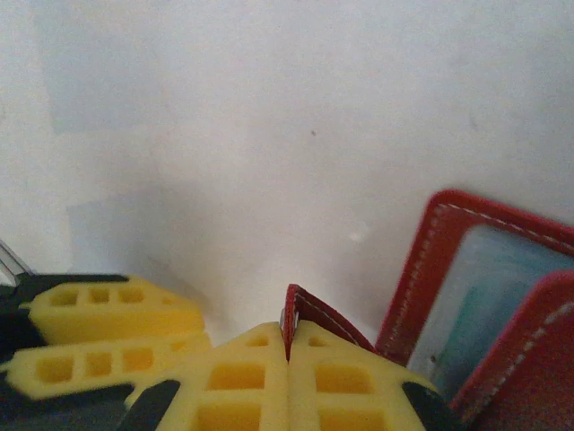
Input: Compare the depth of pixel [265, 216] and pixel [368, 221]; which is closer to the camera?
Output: Pixel [368, 221]
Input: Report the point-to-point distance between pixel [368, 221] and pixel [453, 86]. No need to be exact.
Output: 4 cm
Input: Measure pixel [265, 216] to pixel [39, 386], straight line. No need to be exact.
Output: 8 cm
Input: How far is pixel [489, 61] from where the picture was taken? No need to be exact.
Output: 7 cm
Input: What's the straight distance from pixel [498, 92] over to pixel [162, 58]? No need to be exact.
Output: 12 cm
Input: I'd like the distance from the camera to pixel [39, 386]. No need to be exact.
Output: 10 cm
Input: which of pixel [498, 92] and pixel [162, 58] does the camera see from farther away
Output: Pixel [162, 58]
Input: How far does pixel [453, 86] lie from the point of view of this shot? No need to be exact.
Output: 8 cm
